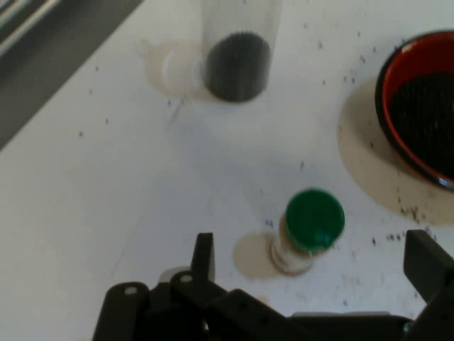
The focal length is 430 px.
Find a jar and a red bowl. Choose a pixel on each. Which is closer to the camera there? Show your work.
Jar: pixel (313, 222), depth ≈ 26.5 cm
Red bowl: pixel (428, 53), depth ≈ 38.6 cm
Compare the depths: 26.5 < 38.6
Answer: jar
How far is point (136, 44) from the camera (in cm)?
44.5
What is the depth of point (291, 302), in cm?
34.0
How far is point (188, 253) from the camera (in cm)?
35.6
